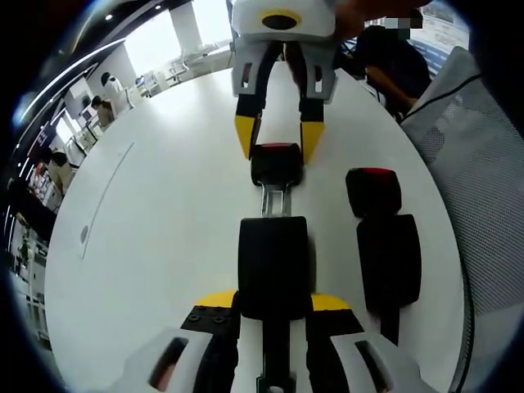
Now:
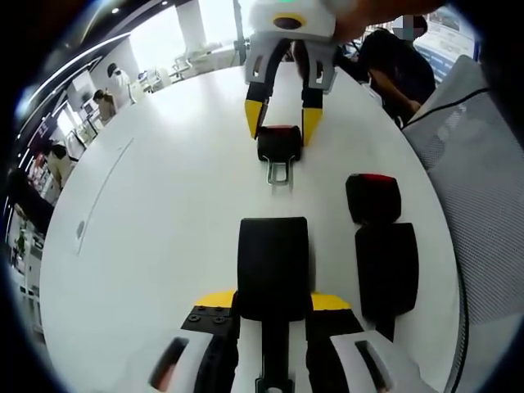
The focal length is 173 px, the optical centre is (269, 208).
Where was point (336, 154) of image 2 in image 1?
[334, 150]
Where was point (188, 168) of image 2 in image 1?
[188, 170]
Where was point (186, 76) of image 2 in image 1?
[183, 79]
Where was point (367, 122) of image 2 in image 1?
[364, 117]
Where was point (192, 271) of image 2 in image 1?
[196, 271]
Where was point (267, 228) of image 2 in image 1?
[267, 225]
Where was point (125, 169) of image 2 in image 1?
[126, 175]
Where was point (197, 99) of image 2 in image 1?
[195, 102]
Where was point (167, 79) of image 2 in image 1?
[164, 83]
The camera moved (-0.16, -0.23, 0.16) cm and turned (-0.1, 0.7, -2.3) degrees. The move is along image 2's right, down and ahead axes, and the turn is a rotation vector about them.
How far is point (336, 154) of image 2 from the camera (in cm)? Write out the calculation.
In image 1: (334, 150)
Lens distortion: too large to triangulate
Estimated depth ≈ 19.4 cm
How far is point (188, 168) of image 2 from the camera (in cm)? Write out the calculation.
In image 1: (188, 170)
Lens distortion: too large to triangulate
Estimated depth ≈ 20.3 cm
